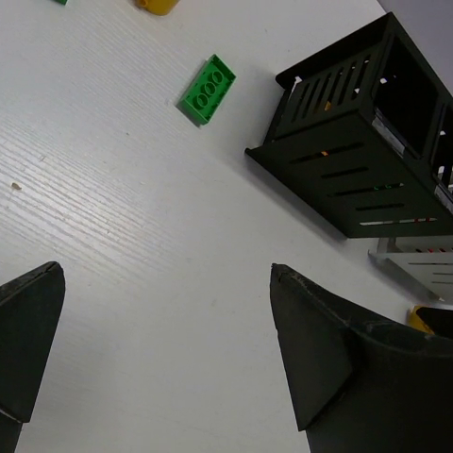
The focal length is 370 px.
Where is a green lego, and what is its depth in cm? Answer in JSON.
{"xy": [207, 89], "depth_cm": 35.6}
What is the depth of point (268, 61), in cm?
40.7
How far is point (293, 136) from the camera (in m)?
0.326
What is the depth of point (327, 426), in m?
0.091
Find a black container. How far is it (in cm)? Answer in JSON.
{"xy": [376, 141], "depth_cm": 28.9}
